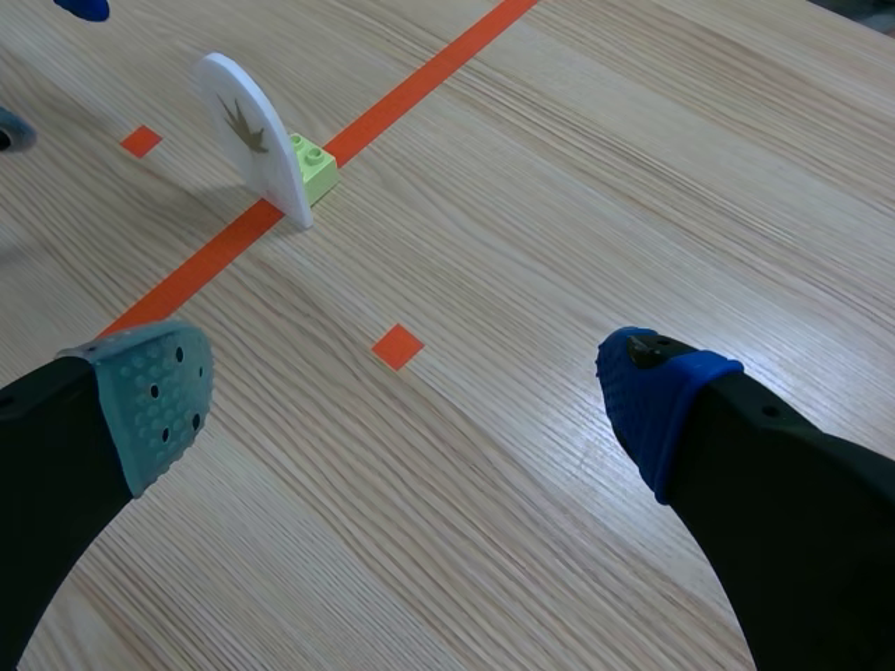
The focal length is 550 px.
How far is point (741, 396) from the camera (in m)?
0.084
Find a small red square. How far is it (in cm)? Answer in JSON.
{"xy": [399, 345], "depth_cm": 28.7}
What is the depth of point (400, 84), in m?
0.367
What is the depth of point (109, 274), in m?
0.303
